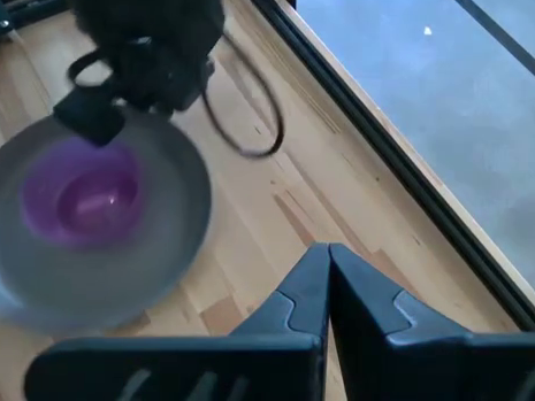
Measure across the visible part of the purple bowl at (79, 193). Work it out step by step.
True size ≈ 12.6 cm
Edge pixels: (21, 192), (140, 192)
Size in the image = 140 - 21 = 119 px
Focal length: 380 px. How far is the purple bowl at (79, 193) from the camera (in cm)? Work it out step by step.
Distance from the camera = focal length * true size / size in the image = 380 * 12.6 / 119 = 40.2 cm
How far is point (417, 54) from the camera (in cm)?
160.7
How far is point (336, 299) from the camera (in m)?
0.09
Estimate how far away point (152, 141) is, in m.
0.44
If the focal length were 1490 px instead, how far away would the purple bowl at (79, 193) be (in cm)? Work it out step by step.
Distance from the camera = focal length * true size / size in the image = 1490 * 12.6 / 119 = 157.8 cm
